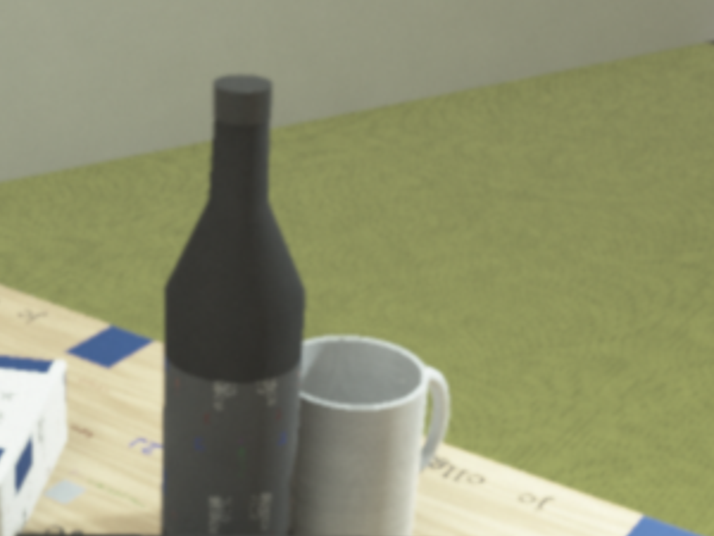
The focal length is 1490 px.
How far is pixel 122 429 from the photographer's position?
3.332 ft

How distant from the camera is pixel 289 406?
0.805 m

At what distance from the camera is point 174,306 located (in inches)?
30.57

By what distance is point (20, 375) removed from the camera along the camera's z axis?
948 millimetres
